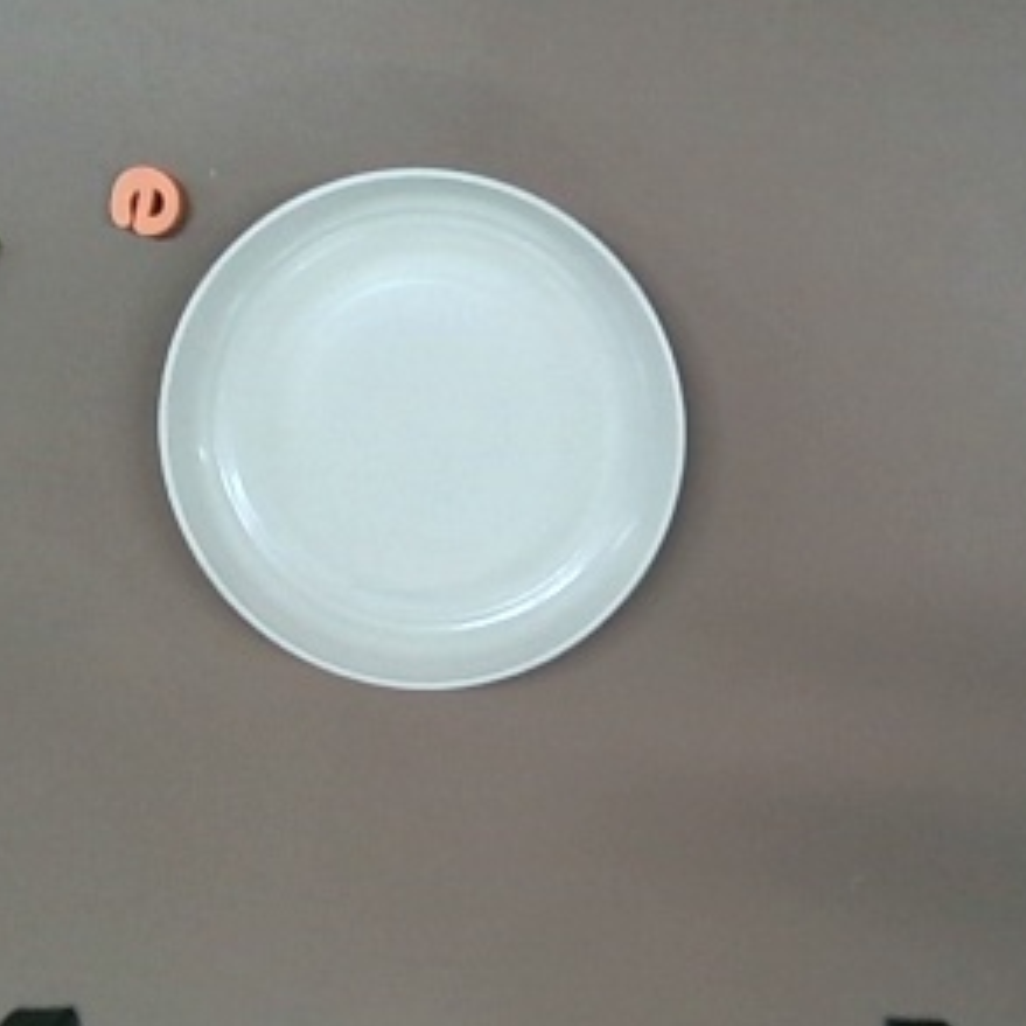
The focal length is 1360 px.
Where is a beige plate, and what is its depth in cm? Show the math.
Location: (425, 428)
Opposite edges: (159, 428), (688, 428)
Size in the image = 688 − 159 = 529 px
True size ≈ 20.1 cm
Distance from the camera = focal length × true size / size in the image = 1360 × 20.1 / 529 = 51.7 cm
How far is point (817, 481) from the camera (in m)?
0.542
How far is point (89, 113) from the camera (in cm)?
50.8
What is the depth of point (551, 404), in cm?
52.9
